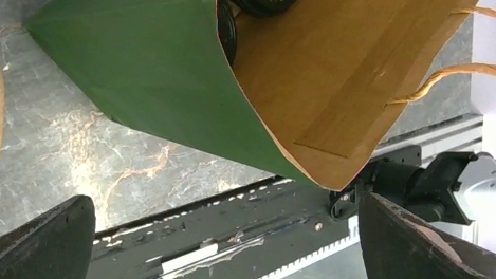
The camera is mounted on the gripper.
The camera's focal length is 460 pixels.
The fingertips would draw even with the bag at x=293, y=114 after a forward move of 11.2 cm.
The side offset from the fingertips to the bag at x=293, y=114 works out to 4.1 cm right.
